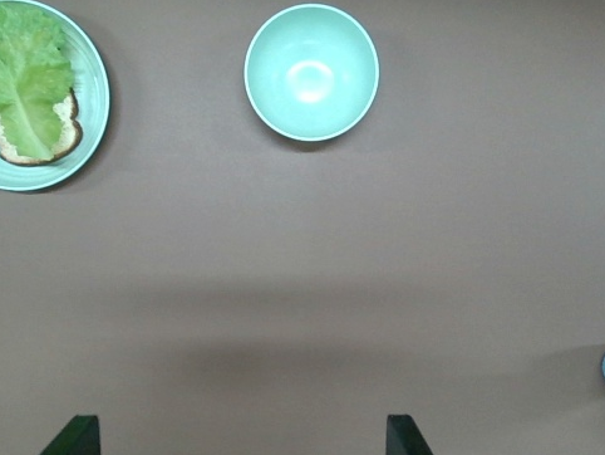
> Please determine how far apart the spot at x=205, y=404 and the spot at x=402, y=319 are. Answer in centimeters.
Around 25.3 centimeters, point to point.
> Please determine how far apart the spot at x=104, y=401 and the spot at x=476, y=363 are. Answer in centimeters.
Around 44.4 centimeters, point to point.
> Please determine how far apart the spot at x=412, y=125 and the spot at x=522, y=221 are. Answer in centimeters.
Around 17.2 centimeters, point to point.
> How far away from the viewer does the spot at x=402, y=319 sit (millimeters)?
The depth is 576 millimeters.
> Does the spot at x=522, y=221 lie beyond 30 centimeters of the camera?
Yes.
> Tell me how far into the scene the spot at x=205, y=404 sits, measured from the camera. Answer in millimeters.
565 millimeters or so.
